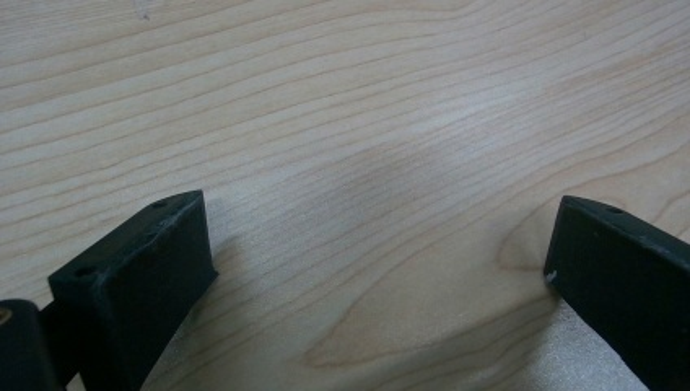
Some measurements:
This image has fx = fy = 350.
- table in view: YES.
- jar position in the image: Not in this picture.
